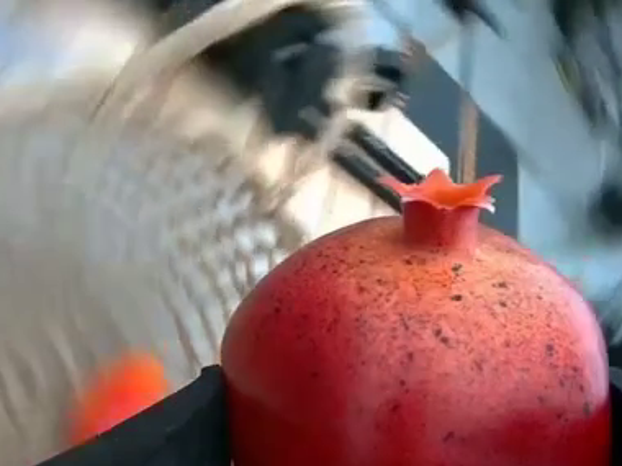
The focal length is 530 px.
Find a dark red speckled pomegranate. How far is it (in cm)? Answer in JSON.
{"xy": [416, 407], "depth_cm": 7.9}
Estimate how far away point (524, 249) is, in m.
0.10
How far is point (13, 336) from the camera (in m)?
0.37
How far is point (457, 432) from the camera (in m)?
0.08
